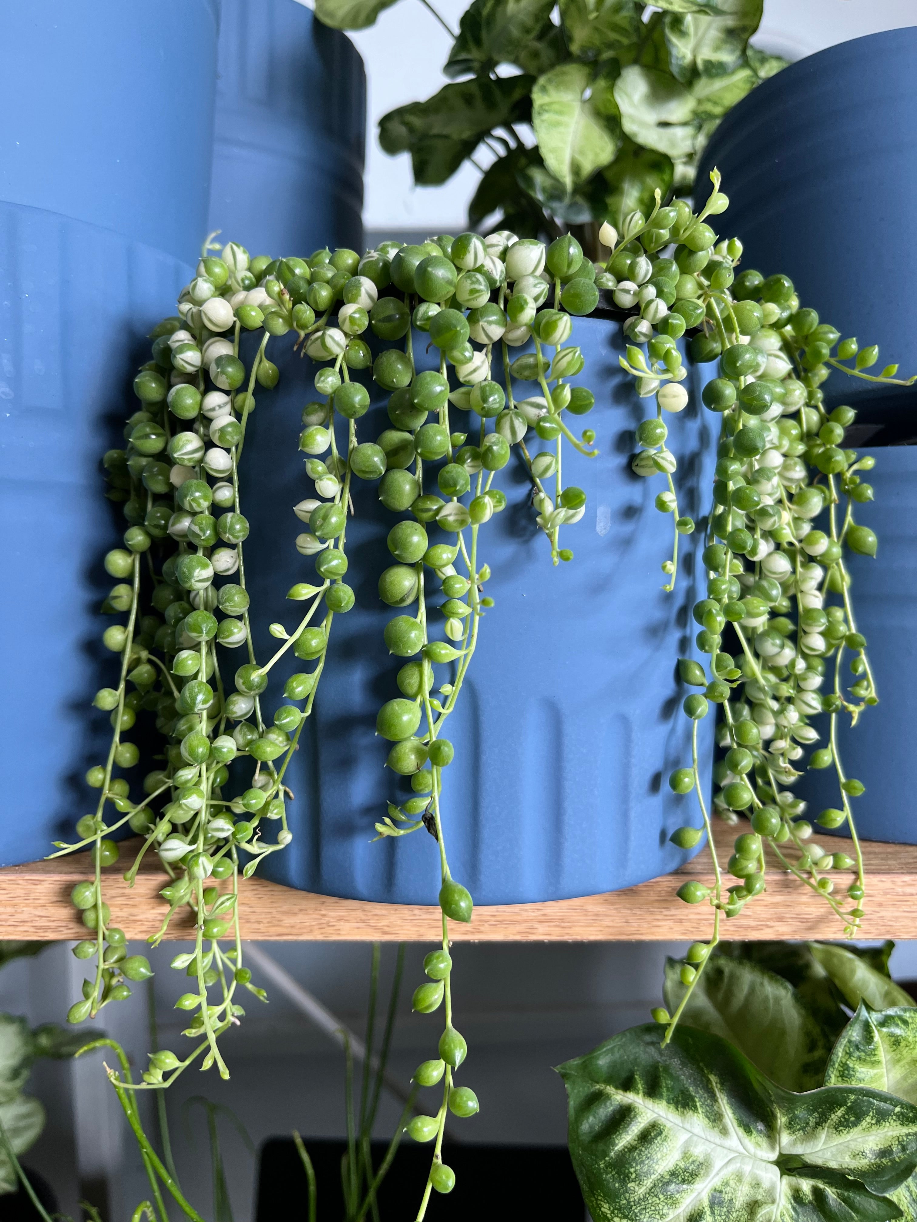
Tell me which of the dark green leaf located at [754, 1018] and the tall blue cylindrical pot located at [526, 676] sits nearer to the lens.
tall blue cylindrical pot
Please report the distance between the lens and the surface at [137, 903]. Measure in cm. Digits only.
21.5
camera to the surface at [481, 540] distance pls
Measure in cm. Digits only.
19.6
Distance from the tall blue cylindrical pot located at [526, 676] to the dark green leaf located at [754, 1018]? Measure in cm. Digits only.
14.6
camera to the surface at [35, 24] distance pls
Measure in cm. Digits only.
21.0
